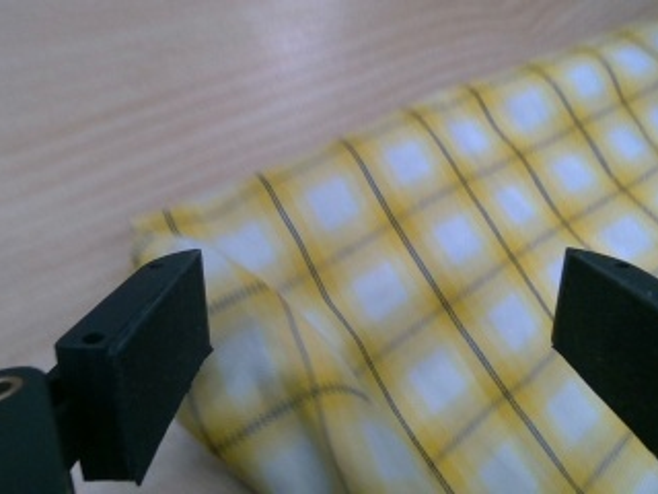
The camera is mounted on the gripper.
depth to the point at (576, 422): 125mm
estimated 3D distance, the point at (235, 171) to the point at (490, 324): 101mm
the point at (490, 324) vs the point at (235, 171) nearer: the point at (490, 324)
